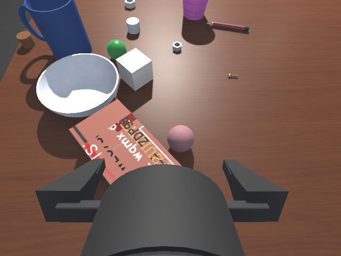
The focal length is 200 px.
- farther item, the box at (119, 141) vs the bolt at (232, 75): The bolt.
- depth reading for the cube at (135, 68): 35.5cm.
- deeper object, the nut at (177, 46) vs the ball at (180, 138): The nut.
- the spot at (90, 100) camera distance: 37.1cm.
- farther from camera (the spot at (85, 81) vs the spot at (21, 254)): The spot at (85, 81).
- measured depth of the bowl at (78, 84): 38.9cm.
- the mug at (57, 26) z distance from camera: 35.2cm.
